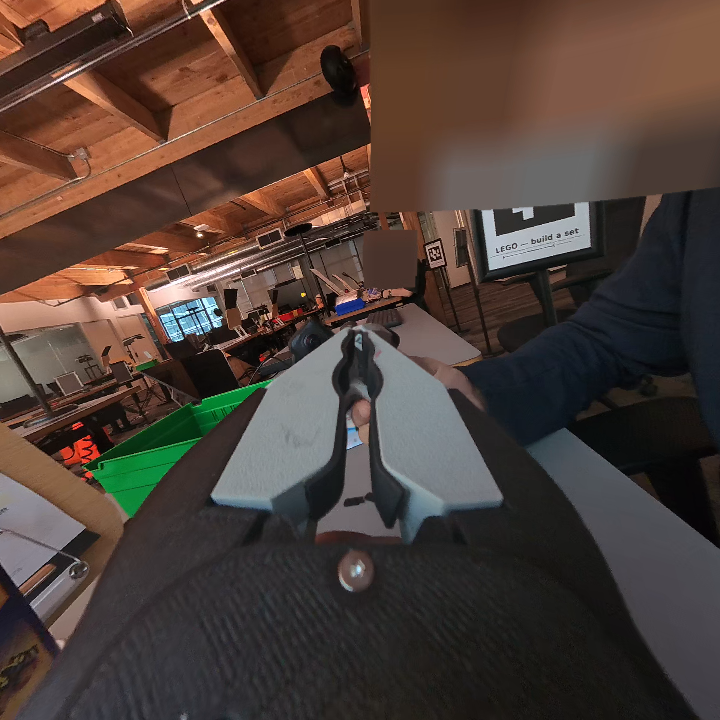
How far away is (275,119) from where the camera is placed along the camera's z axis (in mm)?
3425

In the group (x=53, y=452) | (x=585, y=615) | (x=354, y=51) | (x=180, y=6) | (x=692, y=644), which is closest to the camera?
(x=585, y=615)

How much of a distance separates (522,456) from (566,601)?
0.031m

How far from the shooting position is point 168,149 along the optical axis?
138.96 inches

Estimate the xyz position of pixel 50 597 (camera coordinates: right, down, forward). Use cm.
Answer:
(-22.3, 17.1, 21.8)

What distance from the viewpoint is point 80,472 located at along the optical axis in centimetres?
299.4

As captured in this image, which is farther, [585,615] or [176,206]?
[176,206]

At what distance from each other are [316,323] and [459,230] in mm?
2497

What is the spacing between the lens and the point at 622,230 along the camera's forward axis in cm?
116.5

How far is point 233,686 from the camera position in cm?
3.9

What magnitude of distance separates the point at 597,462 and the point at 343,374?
10.98 inches

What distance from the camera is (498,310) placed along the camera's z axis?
11.587ft

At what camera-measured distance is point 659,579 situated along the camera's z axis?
17.1cm

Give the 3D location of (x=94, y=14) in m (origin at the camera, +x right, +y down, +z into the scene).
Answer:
(-1.727, -2.251, 1.966)

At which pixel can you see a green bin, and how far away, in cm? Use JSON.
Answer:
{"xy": [156, 456], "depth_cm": 38.9}

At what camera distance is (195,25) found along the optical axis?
8.546 feet

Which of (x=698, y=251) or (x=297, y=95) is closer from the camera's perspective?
(x=698, y=251)

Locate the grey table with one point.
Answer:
[608,545]
